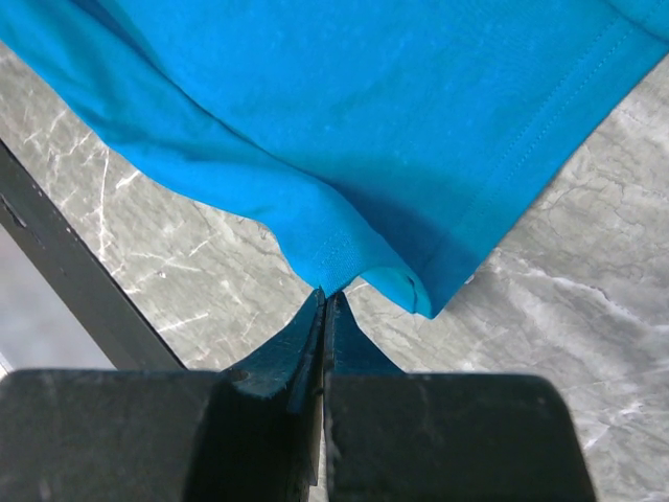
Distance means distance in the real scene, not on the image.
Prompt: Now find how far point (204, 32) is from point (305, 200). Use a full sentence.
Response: The actual distance between point (305, 200) and point (204, 32) is close to 0.118 m.

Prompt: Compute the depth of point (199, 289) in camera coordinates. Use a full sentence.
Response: In this image, the depth of point (199, 289) is roughly 0.331 m.

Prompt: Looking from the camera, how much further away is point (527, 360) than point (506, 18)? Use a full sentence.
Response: With point (506, 18) set to zero depth, point (527, 360) sits at 0.047 m.

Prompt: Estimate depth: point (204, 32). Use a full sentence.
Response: From the lens, point (204, 32) is about 0.237 m away.

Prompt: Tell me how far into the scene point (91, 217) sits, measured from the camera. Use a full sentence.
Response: The distance between the camera and point (91, 217) comes out to 0.385 m.

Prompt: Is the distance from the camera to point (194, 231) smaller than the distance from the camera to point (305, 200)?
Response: no

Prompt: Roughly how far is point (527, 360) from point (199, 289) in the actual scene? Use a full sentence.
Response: Between point (527, 360) and point (199, 289), the distance is 0.245 m.

